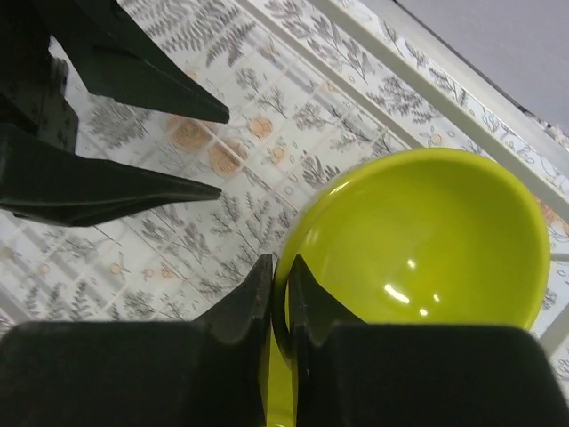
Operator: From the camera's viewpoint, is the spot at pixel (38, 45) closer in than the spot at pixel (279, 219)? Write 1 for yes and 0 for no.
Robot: 1
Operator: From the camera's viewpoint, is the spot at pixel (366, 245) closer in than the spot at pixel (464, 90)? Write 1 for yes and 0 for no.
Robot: 1
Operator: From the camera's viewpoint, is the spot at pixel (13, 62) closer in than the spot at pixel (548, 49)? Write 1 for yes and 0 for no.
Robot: 1
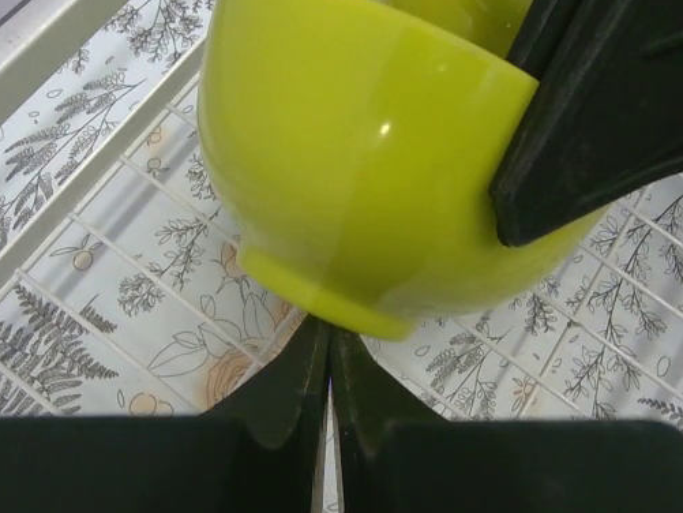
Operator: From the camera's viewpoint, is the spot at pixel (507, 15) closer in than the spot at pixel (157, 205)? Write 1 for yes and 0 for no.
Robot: 1
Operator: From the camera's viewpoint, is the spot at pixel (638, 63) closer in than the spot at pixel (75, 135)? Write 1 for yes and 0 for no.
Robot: 1
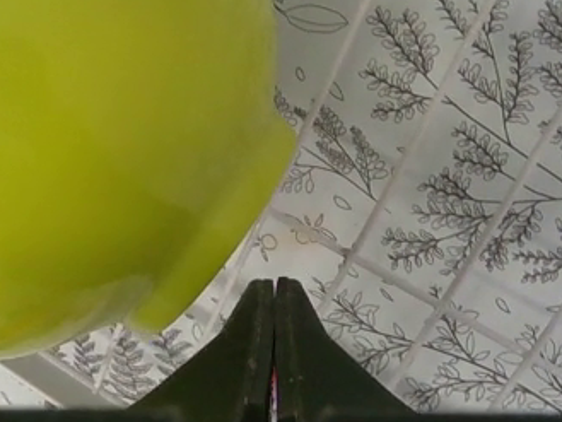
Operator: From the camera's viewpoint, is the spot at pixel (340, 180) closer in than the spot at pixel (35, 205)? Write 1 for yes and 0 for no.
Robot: 0
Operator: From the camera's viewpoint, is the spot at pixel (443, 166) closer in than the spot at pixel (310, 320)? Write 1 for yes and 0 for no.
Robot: 0
